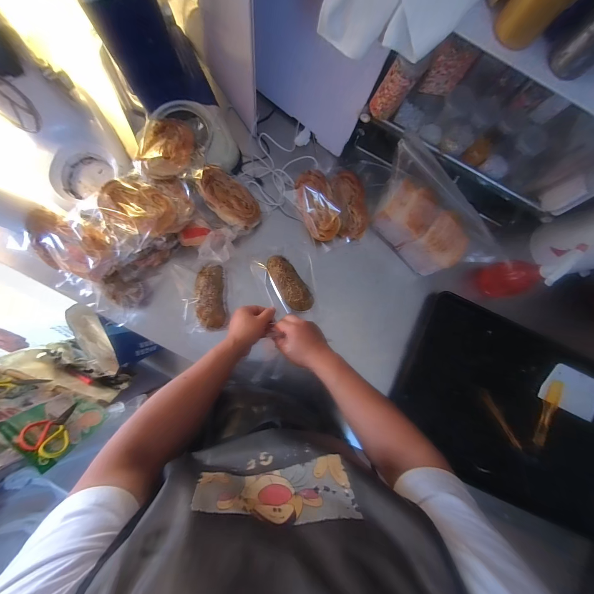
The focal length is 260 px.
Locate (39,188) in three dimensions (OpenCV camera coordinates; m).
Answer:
(-0.804, -0.338, 0.820)

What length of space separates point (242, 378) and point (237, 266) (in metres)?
0.273

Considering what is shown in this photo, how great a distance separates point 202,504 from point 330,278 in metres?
0.499

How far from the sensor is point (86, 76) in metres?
0.936

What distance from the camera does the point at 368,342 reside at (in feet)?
2.155

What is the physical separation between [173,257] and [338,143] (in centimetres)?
50.2

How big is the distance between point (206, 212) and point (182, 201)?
2.32 inches

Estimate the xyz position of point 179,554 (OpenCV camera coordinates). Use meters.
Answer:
(-0.086, 0.188, 0.191)

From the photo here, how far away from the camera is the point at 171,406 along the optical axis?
15.12 inches

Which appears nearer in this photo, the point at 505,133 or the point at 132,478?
the point at 132,478

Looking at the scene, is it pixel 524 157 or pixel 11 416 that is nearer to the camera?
pixel 524 157

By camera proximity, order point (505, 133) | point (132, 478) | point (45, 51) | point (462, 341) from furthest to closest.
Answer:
point (45, 51) > point (462, 341) > point (505, 133) > point (132, 478)

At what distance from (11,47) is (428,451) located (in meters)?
0.981

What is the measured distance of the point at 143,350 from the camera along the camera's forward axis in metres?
1.186

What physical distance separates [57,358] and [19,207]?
545 millimetres

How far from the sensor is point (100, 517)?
0.782ft

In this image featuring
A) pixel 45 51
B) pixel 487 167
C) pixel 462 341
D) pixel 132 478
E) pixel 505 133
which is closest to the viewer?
pixel 132 478

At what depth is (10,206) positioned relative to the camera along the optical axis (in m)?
0.540

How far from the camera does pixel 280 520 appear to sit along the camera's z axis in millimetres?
245

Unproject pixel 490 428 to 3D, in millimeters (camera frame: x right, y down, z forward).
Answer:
(480, 325, 650)

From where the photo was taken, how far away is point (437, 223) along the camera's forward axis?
22.61 inches

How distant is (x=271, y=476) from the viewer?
30.6 cm

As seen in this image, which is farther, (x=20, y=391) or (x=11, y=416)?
(x=20, y=391)
